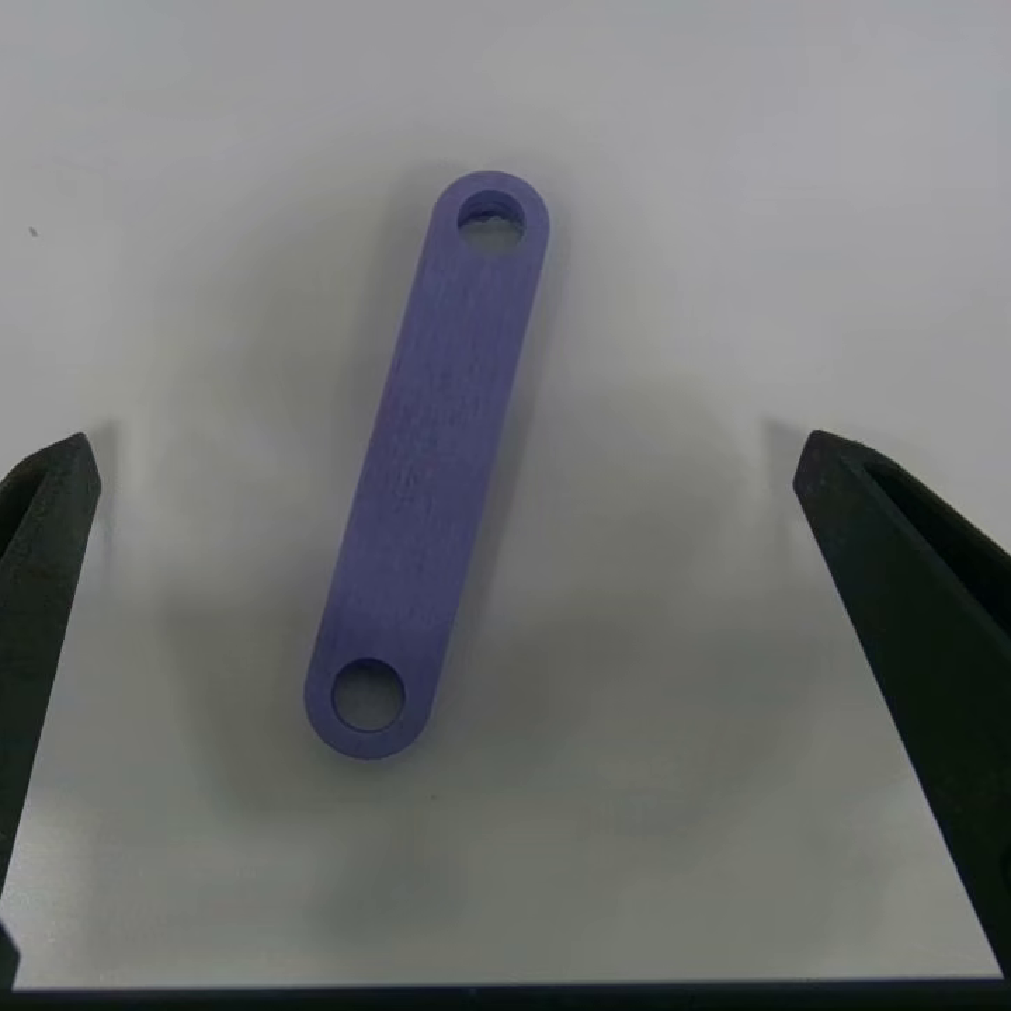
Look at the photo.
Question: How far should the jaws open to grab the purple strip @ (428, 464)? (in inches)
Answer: Around 0.7 in.

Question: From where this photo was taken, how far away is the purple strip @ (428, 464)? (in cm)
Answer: Around 12.9 cm.

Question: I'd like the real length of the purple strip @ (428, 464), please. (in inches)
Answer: Around 3.5 in.

